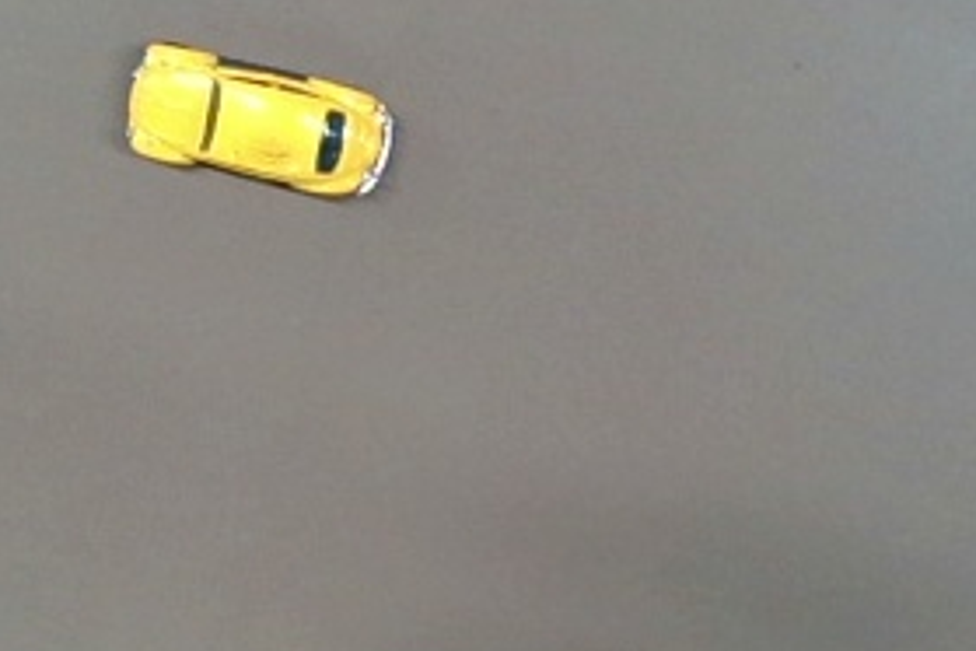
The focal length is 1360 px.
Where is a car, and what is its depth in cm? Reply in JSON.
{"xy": [253, 124], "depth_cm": 54.5}
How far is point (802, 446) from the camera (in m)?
0.602
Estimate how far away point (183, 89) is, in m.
0.550
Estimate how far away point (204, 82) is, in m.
0.548
